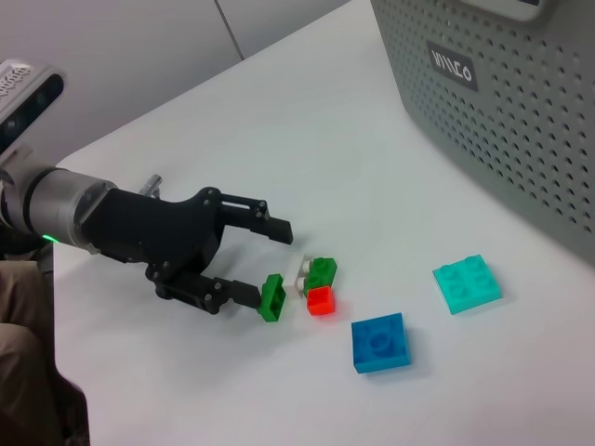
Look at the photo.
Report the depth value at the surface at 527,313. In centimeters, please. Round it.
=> roughly 33 cm
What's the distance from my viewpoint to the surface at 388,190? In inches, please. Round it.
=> roughly 18 in
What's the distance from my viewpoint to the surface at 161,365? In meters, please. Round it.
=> roughly 0.41 m
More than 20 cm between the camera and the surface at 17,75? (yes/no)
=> yes
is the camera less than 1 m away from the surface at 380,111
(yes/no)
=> yes
